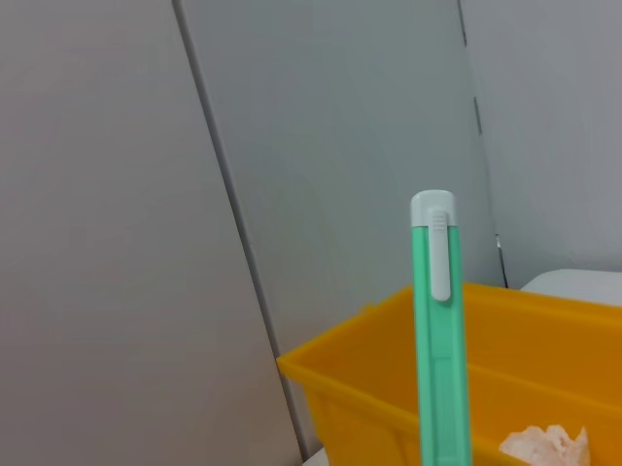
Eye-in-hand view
lens-to-spot at pixel (244, 101) distance ... 424 millimetres
the spot at pixel (293, 37) vs the spot at pixel (497, 313) closest ... the spot at pixel (497, 313)
additional distance the spot at pixel (561, 276) beyond the spot at pixel (552, 311) ... 307 millimetres
real distance the spot at pixel (561, 276) to the spot at pixel (569, 320) ... 341 millimetres
